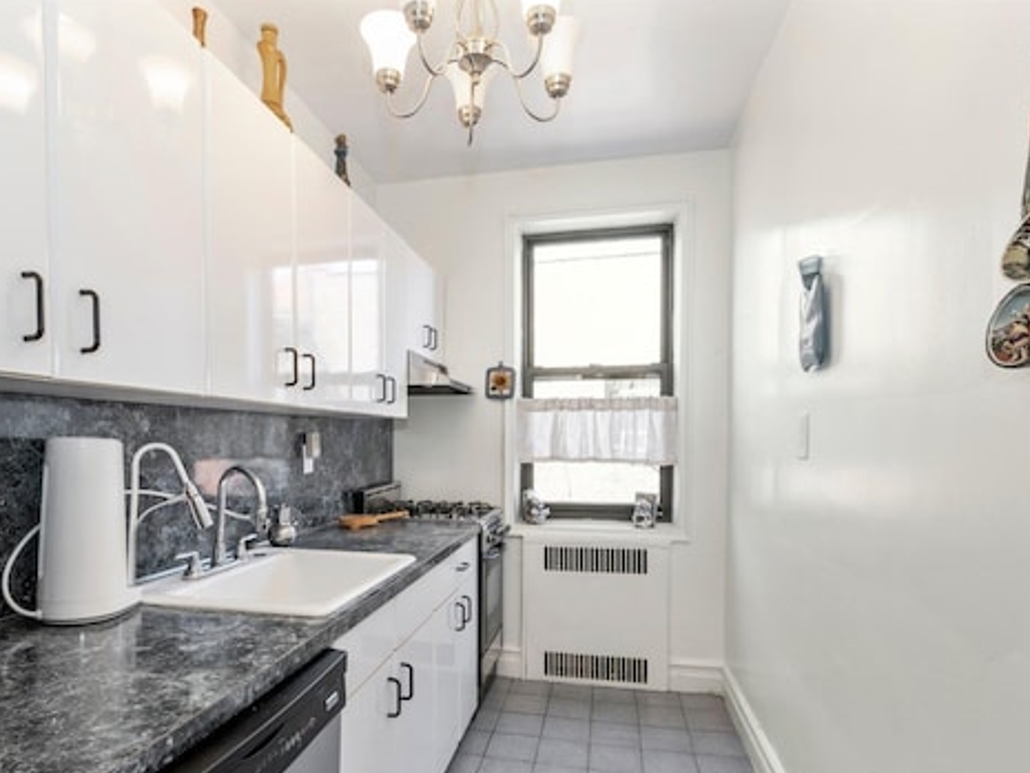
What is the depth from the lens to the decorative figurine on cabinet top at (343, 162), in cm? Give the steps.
Edge pixels: (340, 133), (344, 183)
Real size parallel to the image plane: about 21.4 cm
Apparent size = sqrt((344 - 340)^2 + (183 - 133)^2) = 50 px
Focal length: about 620 px
Distance from the camera = focal length * real size / apparent size = 620 * 21.4 / 50 = 265.4 cm
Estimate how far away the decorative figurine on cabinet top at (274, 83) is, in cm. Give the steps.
Edge pixels: (268, 22), (276, 117)
Real size parallel to the image plane: about 29.4 cm
Apparent size = sqrt((276 - 268)^2 + (117 - 22)^2) = 95 px
Distance from the camera = focal length * real size / apparent size = 620 * 29.4 / 95 = 191.9 cm
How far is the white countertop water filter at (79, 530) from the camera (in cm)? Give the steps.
Edge pixels: (69, 437), (69, 625)
Real size parallel to the image plane: about 37.1 cm
Apparent size = 625 - 437 = 188 px
Distance from the camera = focal length * real size / apparent size = 620 * 37.1 / 188 = 122.4 cm
